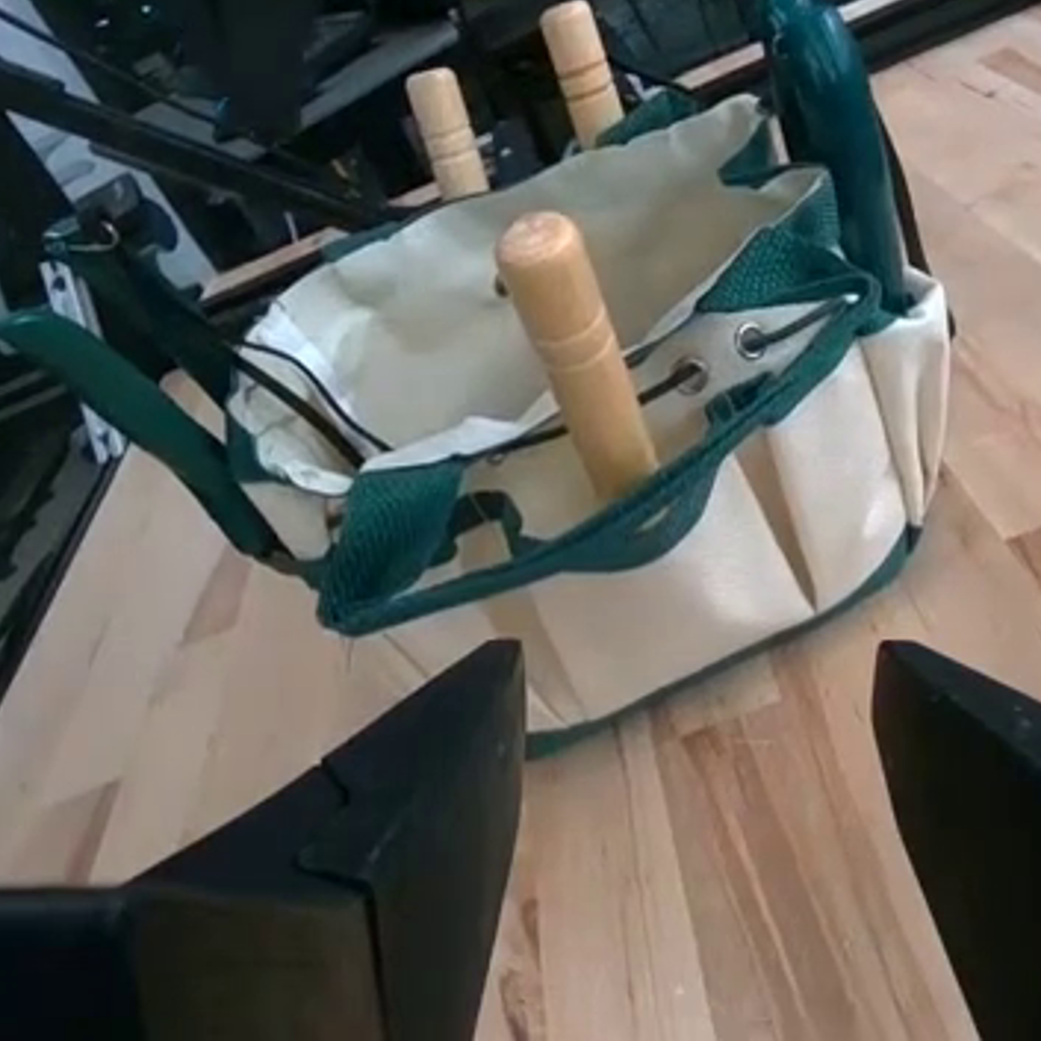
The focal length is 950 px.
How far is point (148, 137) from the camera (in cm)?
64.8
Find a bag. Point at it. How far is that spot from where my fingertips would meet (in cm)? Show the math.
Where the fingertips would meet: at (719, 673), depth ≈ 10.9 cm
Bag: at (408, 467), depth ≈ 23.4 cm
Forward = object depth − fingertip depth = 23.4 − 10.9 = 12.5 cm
Right of the fingertips ≈ -6.4 cm
Down from the fingertips ≈ -2.9 cm
Total distance = √(forward² + right² + down²) = √(12.5² + (-6.4)² + (-2.9)²) = 14.3 cm
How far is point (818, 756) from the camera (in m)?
0.29
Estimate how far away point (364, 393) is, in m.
0.32
